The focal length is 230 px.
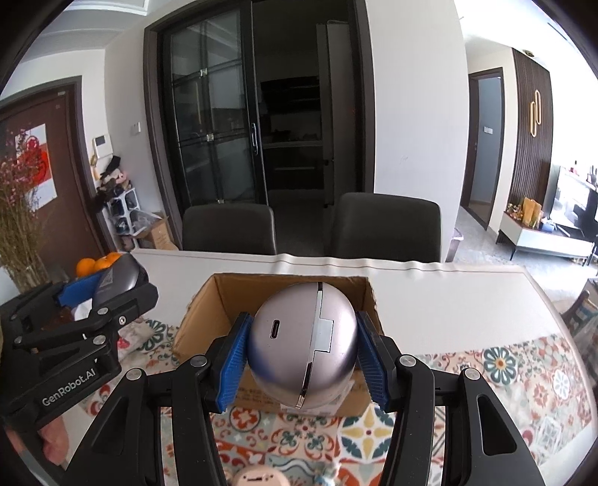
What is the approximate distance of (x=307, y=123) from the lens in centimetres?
292.6

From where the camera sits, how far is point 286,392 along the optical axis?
81 millimetres

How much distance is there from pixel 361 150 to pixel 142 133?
63.99 inches

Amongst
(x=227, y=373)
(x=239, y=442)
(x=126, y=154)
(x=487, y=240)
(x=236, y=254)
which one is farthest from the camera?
(x=487, y=240)

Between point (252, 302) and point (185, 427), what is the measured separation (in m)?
0.31

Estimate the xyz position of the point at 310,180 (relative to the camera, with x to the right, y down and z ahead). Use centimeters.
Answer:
(12.5, -111.6, 320.8)

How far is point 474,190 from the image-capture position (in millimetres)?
2776

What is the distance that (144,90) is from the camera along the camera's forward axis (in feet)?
3.49

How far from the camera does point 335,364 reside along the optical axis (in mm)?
84

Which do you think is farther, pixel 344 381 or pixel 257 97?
pixel 257 97

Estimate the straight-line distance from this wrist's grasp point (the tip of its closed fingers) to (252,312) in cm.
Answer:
25.4

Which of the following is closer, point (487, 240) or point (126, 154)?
point (126, 154)

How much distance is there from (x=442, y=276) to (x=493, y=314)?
0.18 meters

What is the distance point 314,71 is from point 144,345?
3463 millimetres

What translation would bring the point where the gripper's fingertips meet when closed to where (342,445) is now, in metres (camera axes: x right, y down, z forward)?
(0.055, 0.223, 0.108)

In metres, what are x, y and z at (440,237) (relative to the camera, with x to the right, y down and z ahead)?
(0.466, -0.069, 0.679)

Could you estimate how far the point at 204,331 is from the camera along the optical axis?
0.30m

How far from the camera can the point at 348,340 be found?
0.09 metres

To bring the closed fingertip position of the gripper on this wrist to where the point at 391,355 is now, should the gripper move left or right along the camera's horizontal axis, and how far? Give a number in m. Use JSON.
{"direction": "right", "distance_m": 0.032}

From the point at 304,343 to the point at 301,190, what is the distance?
132.29 inches

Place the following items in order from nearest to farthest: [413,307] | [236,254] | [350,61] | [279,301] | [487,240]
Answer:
[279,301], [413,307], [236,254], [350,61], [487,240]

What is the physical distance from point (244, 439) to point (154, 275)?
55.3cm

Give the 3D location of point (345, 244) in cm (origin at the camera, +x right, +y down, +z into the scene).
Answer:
(14.8, -4.5, 77.7)

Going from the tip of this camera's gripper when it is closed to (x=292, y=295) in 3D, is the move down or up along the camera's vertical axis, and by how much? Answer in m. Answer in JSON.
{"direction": "up", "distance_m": 0.019}

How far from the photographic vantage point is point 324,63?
1.10 meters

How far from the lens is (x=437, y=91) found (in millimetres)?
880

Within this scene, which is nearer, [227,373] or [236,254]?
[227,373]
